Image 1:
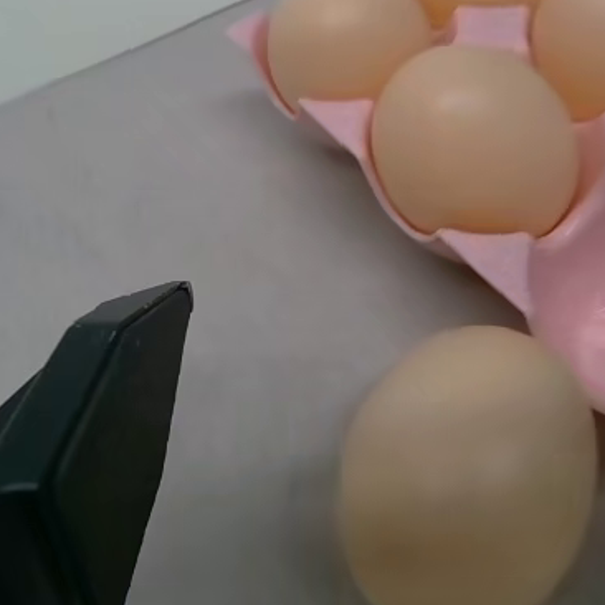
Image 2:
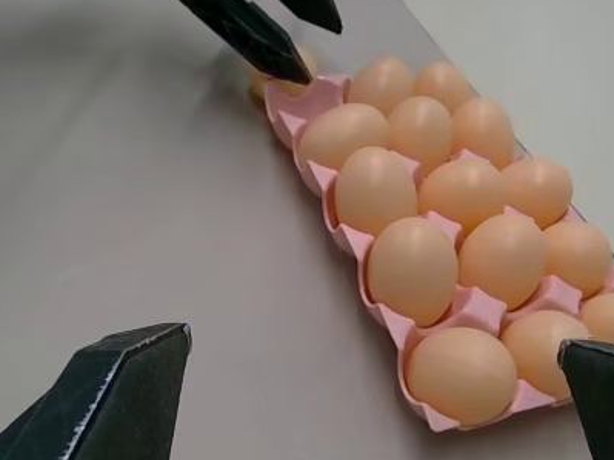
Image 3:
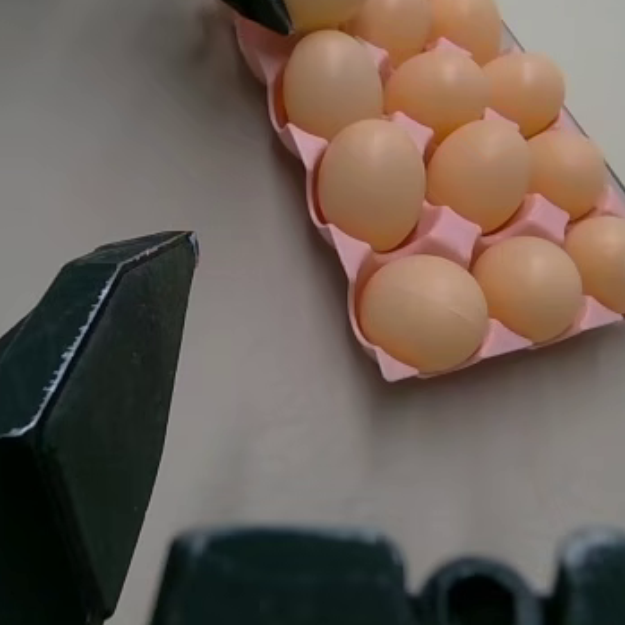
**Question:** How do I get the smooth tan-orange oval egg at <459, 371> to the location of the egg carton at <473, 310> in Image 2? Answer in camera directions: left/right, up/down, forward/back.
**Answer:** 1.3 cm right, 2.3 cm up, 3.2 cm forward

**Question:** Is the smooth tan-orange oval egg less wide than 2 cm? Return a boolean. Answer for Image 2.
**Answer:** False

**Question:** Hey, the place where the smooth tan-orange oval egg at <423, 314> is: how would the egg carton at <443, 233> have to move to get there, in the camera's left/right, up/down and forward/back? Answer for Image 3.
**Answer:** 1.0 cm left, 2.4 cm down, 3.3 cm back

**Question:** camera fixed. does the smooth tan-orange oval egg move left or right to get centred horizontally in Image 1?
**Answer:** Left

